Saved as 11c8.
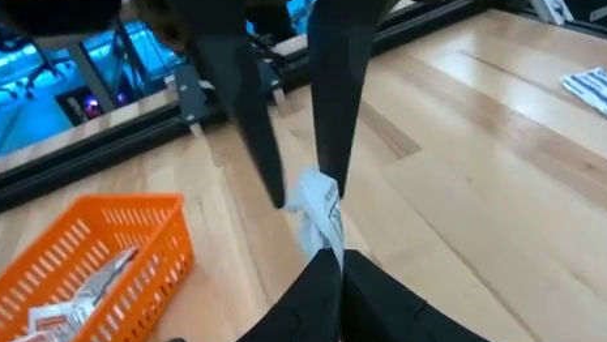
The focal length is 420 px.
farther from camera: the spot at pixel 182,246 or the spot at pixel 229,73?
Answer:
The spot at pixel 182,246
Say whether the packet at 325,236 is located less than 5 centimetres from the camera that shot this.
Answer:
Nope
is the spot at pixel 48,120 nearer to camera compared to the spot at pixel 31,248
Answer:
Nope
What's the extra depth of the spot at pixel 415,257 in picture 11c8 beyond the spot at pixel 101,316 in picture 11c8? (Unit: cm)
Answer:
3.8 centimetres
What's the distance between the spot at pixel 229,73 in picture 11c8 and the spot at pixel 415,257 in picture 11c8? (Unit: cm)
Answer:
19.9 centimetres
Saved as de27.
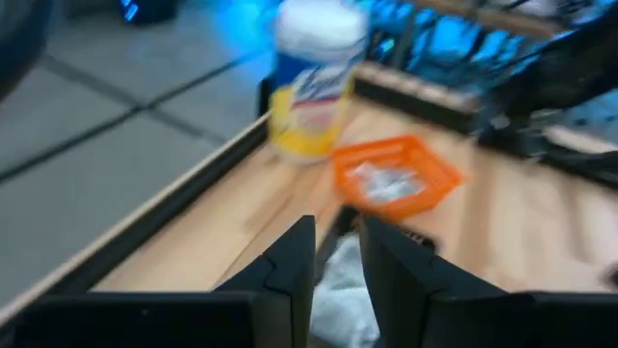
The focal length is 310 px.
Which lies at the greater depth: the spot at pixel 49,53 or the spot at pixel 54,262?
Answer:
The spot at pixel 49,53
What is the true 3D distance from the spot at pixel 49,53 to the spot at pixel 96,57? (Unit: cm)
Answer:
34.0 centimetres
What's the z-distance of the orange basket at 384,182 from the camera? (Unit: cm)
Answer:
45.9 centimetres
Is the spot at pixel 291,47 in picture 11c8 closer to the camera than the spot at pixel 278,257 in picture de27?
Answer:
Nope
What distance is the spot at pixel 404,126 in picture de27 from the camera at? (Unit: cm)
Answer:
62.0 centimetres
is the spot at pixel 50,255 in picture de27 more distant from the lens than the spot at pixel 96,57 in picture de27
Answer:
Nope
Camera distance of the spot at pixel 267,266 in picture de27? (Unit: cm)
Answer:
6.8 centimetres
